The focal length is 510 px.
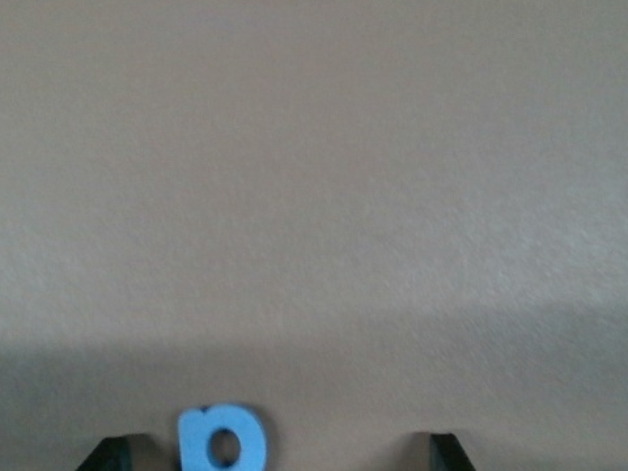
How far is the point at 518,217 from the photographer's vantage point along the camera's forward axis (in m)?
0.161

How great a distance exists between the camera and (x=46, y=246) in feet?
0.515

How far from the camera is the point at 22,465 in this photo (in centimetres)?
14.6

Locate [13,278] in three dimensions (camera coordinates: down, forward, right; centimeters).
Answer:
(1.3, 15.5, -9.3)

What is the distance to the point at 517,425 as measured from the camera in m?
0.150

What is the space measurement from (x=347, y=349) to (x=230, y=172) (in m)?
0.067

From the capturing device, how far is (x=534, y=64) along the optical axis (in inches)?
6.68

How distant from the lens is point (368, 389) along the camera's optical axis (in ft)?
0.496

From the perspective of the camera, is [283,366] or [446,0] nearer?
[283,366]

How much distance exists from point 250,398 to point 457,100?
11.5cm

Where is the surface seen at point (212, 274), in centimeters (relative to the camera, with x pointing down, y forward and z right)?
(1.2, 15.6, -3.1)

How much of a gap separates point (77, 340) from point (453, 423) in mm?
117

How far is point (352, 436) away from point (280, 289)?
1.93 inches

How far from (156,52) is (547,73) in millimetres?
129

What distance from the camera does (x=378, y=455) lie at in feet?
0.486

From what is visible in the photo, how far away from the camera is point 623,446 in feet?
0.490

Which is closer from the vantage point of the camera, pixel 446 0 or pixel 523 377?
pixel 523 377

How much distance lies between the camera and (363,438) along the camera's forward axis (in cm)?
14.9

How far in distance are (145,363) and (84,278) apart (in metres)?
0.033

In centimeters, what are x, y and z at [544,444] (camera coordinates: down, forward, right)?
(6.3, 14.9, 7.0)
